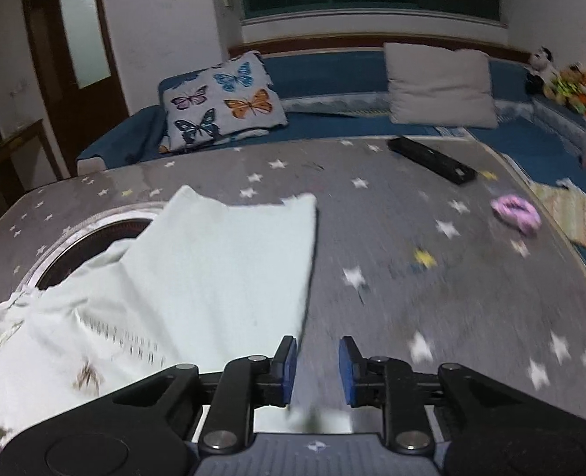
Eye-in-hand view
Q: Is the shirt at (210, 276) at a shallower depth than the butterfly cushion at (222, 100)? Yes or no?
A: yes
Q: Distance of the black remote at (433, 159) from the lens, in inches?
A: 17.7 inches
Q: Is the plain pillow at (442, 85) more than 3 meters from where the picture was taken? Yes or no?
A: no
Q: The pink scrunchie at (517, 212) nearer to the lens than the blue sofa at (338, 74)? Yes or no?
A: yes
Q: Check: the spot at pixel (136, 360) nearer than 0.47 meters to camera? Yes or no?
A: yes
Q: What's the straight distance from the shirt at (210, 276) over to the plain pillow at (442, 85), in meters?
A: 1.666 meters
